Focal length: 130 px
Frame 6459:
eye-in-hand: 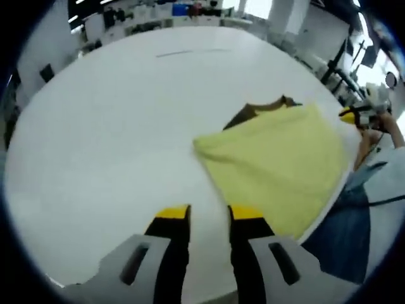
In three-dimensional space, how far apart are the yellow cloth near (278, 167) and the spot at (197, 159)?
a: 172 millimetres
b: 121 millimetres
b
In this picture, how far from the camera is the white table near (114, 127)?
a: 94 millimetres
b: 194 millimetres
b
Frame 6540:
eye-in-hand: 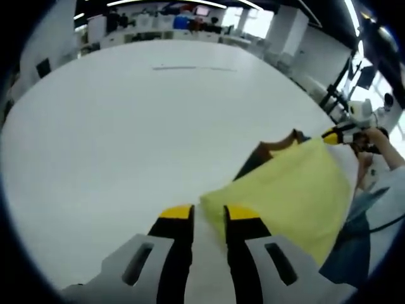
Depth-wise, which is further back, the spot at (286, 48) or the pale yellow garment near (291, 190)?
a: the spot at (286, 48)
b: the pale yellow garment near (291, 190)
a
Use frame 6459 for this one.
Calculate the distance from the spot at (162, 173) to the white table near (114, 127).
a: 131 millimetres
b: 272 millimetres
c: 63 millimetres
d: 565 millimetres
a
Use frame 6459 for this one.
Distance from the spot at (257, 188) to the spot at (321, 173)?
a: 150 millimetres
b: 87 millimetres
a
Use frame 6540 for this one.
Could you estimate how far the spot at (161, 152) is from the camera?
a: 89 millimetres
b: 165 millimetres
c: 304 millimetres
b
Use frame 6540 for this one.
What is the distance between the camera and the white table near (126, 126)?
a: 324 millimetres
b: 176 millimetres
b
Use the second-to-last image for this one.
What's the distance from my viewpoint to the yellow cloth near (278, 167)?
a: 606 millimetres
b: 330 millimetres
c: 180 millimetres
c
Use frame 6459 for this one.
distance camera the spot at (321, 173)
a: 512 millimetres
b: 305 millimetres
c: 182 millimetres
c
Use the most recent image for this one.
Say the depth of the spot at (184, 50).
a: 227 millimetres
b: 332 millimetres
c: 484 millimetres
c
